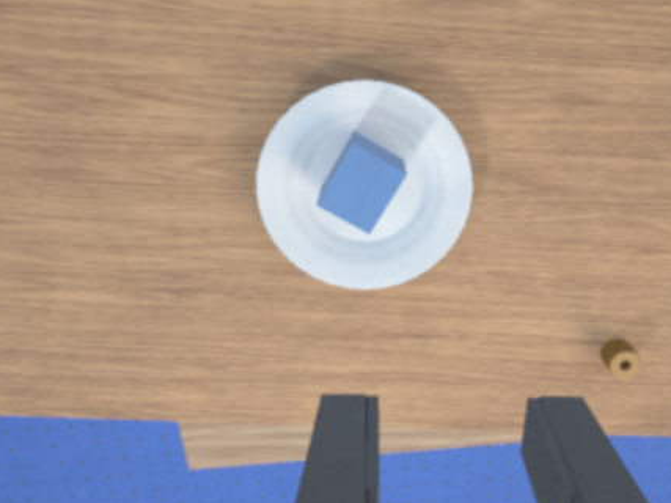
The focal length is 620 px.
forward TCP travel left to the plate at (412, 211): 297 millimetres
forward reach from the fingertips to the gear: 281 millimetres
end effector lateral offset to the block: Left 24 millimetres
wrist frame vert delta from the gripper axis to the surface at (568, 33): Up 64 millimetres
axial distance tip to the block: 257 millimetres
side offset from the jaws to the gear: Right 163 millimetres
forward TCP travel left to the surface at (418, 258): 287 millimetres
